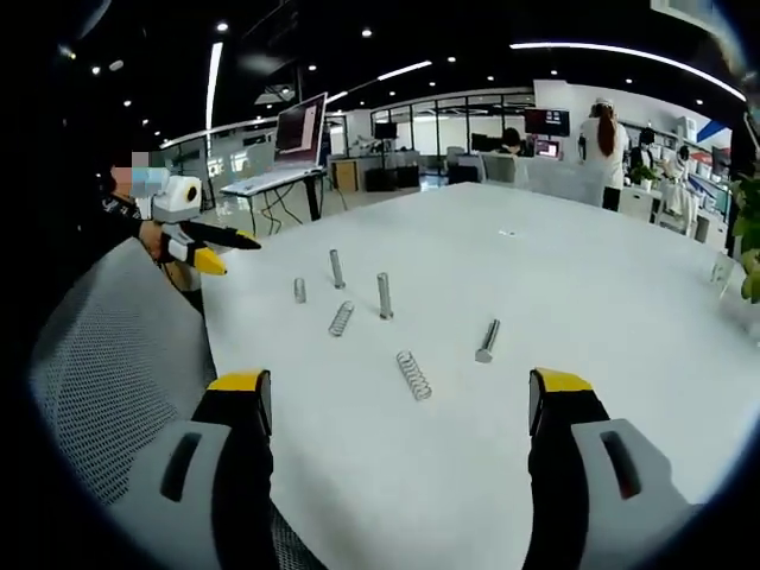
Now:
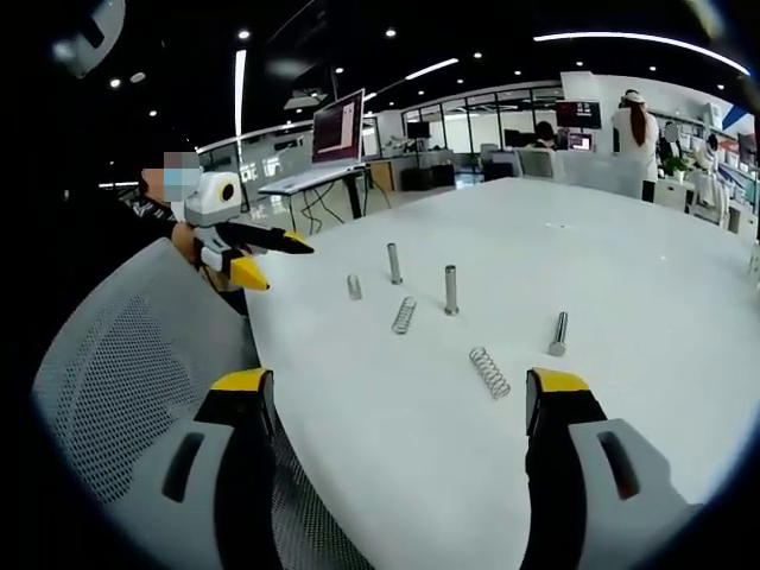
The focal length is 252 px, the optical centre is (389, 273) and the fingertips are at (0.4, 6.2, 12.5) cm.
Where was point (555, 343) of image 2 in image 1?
[481, 350]
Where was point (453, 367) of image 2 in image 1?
[381, 370]
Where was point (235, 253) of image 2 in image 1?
[199, 244]
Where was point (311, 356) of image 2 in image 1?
[256, 354]
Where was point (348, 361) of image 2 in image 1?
[287, 360]
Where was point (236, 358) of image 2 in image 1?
[196, 355]
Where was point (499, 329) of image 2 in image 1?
[430, 334]
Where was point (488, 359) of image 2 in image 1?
[414, 362]
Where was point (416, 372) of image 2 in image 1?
[346, 373]
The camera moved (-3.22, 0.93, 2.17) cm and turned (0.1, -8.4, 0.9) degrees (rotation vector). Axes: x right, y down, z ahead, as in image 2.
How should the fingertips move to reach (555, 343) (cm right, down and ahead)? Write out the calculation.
Same point in image 1: (481, 350)
Lens distortion: too large to triangulate
Depth ≈ 20.4 cm
Right of the camera ≈ 16.5 cm
Down from the camera ≈ 7.0 cm
Offset = (right, down, depth) - fingertips = (16.5, 7.0, 20.4) - (0.4, 6.2, 12.5) = (16.1, 0.8, 7.9) cm
Between the fingers? no
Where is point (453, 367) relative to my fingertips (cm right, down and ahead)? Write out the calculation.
Same point in image 1: (381, 370)
Lens distortion: too large to triangulate
Depth ≈ 22.2 cm
Right of the camera ≈ 6.0 cm
Down from the camera ≈ 9.0 cm
Offset = (right, down, depth) - fingertips = (6.0, 9.0, 22.2) - (0.4, 6.2, 12.5) = (5.6, 2.8, 9.7) cm
Between the fingers? no
